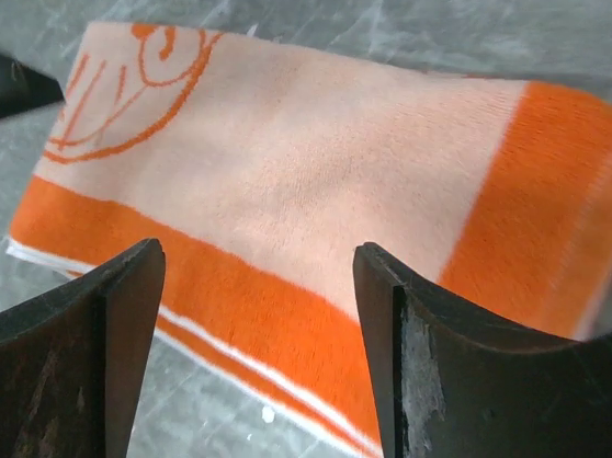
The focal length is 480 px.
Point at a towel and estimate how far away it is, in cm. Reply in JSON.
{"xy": [269, 153], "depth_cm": 27.0}
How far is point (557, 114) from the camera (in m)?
0.188
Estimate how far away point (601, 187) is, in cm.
17.6
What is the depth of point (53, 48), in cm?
42.2
